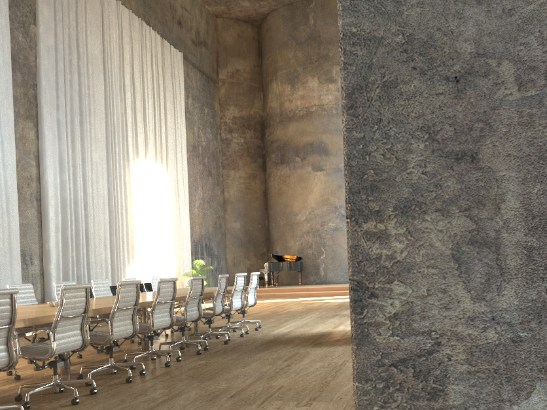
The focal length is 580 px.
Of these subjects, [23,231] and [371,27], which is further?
[23,231]

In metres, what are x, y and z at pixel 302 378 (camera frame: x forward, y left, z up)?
(5.41, -0.28, -1.68)

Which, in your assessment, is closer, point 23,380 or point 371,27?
point 371,27

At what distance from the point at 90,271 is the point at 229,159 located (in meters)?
11.3

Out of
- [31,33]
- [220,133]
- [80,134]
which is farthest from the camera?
[220,133]

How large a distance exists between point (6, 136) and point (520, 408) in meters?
12.3

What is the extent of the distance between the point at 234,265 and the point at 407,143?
22.9 m

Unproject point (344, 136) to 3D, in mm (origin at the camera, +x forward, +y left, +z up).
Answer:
(1303, -158, 149)

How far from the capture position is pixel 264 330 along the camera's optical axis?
9.85 m

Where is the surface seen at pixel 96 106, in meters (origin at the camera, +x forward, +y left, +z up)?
(15.11, 4.52, 2.49)

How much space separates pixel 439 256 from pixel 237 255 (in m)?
23.0

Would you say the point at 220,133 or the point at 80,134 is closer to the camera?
the point at 80,134

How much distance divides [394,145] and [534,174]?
29 cm

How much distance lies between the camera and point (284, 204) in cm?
2360

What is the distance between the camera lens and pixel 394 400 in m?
1.21

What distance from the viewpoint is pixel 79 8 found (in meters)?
14.8

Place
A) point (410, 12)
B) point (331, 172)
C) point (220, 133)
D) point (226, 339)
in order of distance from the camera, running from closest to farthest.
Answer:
point (410, 12) → point (226, 339) → point (331, 172) → point (220, 133)

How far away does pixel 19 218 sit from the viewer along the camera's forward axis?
478 inches

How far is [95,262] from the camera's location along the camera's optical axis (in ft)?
47.1

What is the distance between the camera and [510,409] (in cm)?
115

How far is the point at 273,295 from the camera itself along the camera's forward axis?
20.4 m

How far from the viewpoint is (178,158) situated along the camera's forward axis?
1978 centimetres

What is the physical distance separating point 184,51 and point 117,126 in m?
6.40
